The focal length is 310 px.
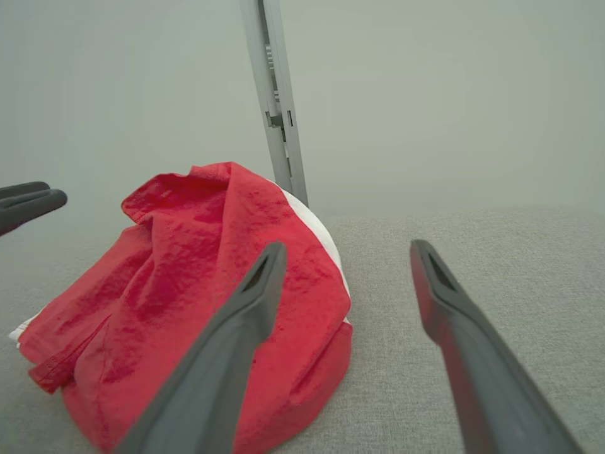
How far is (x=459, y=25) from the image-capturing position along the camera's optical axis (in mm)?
598

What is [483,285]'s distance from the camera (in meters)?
0.291

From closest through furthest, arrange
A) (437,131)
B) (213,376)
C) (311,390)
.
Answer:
(213,376), (311,390), (437,131)

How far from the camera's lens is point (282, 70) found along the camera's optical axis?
69.0 centimetres

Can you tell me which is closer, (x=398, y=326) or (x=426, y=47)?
(x=398, y=326)

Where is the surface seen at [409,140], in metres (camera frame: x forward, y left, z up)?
(0.713, -0.253, 0.203)

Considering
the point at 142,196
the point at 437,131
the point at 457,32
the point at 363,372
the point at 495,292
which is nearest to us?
the point at 363,372

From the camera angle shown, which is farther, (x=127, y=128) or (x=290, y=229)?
(x=127, y=128)

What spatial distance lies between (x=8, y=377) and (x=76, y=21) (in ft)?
2.540

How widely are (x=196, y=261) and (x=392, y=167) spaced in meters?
0.617

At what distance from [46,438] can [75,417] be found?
1.65 inches

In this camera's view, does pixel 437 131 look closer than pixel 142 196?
No

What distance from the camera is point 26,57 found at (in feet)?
2.544

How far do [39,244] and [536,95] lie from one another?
1019 millimetres

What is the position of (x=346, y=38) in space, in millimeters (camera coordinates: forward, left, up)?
(641, -92, 396)

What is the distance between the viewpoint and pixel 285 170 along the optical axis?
2.636 feet

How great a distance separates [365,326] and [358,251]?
0.125m

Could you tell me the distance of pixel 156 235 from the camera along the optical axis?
230 mm

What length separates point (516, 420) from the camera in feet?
0.169

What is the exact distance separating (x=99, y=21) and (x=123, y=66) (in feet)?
0.326

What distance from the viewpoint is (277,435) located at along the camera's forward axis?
193mm

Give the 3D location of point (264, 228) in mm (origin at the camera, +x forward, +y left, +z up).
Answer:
(257, 30, -1)

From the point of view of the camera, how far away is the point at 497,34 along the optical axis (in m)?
0.592
